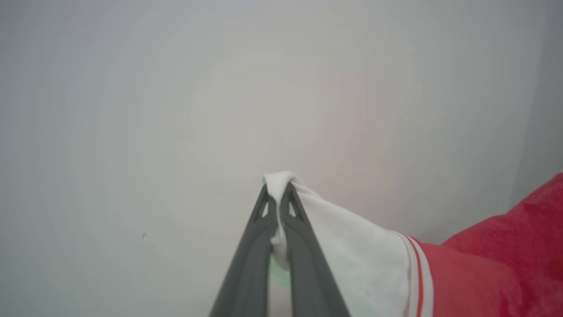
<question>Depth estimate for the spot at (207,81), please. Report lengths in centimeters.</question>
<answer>32.8 centimeters.</answer>
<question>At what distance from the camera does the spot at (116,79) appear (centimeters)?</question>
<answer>29.8 centimeters.</answer>
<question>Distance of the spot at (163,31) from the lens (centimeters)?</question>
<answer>30.4 centimeters.</answer>
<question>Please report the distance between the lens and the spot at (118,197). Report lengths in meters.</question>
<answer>0.305 meters.</answer>
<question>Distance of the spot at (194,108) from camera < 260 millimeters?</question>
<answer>No.</answer>
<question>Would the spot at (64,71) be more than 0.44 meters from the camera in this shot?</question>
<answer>No.</answer>
